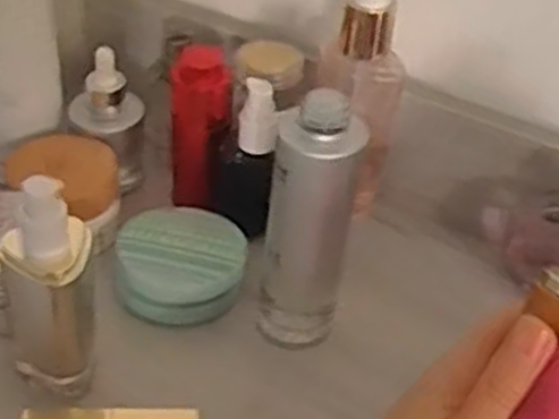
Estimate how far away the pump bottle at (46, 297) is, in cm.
42.2
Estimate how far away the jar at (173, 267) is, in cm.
50.6
